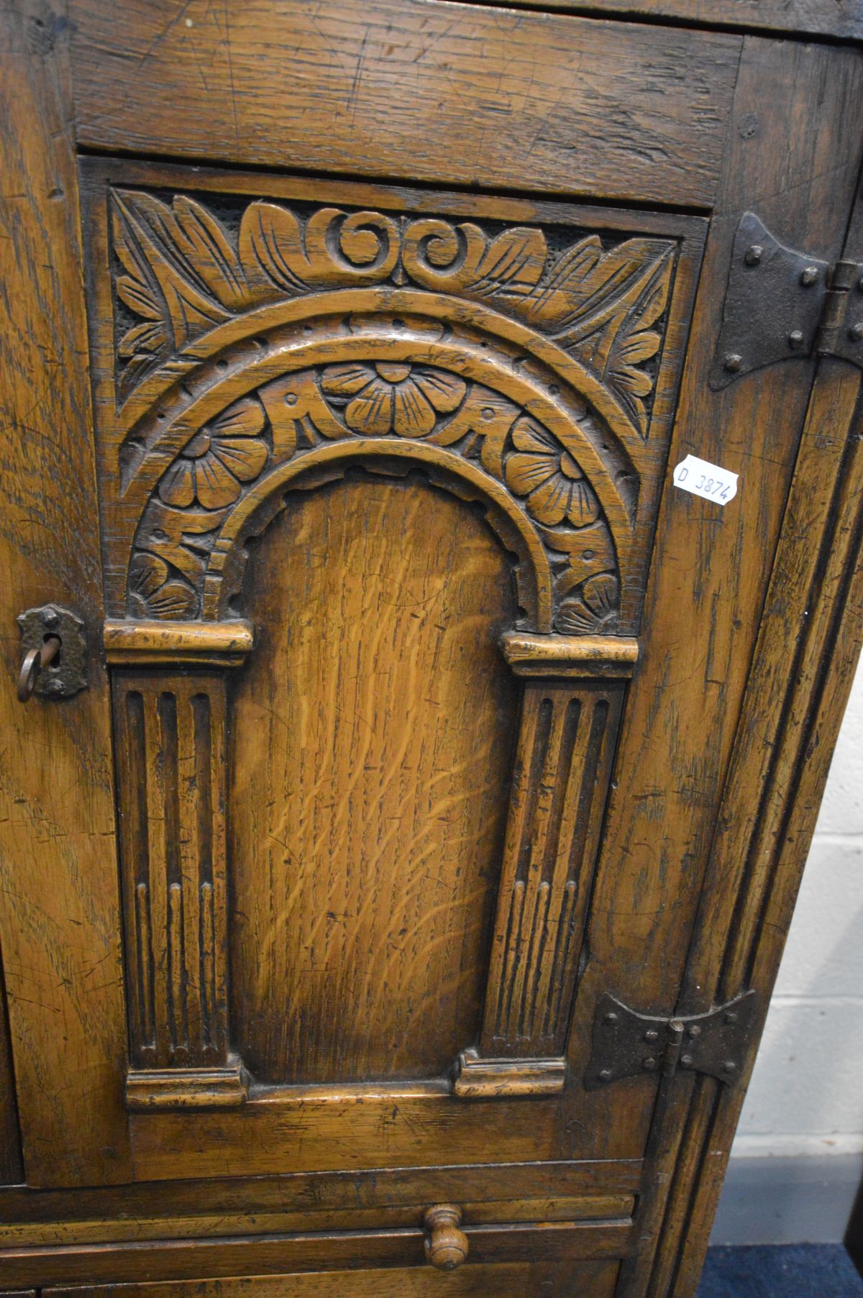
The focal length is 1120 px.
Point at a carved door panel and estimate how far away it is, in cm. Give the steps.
Location: (370, 644)
Edges: (339, 1166), (385, 193)
Span in the image = √((385 − 339)² + (1166 − 193)²) = 974 px
Real span ≈ 51.5 cm
Depth = focal length × real span ÷ span in the image = 1120 × 51.5 ÷ 974 = 59.2 cm
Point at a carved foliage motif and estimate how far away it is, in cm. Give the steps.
Location: (383, 248)
Edges: (119, 259), (667, 299)
Span in the image = √((667 − 119)² + (299 − 259)²) = 549 px
Real span ≈ 26.1 cm
Depth = focal length × real span ÷ span in the image = 1120 × 26.1 ÷ 549 = 53.2 cm
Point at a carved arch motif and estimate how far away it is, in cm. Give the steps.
Location: (388, 398)
Edges: (239, 1098), (401, 216)
Span in the image = √((401 − 239)² + (1098 − 216)²) = 897 px
Real span ≈ 45.1 cm
Depth = focal length × real span ÷ span in the image = 1120 × 45.1 ÷ 897 = 56.3 cm
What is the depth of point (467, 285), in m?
0.538
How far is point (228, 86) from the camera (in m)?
0.500
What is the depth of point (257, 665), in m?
0.593
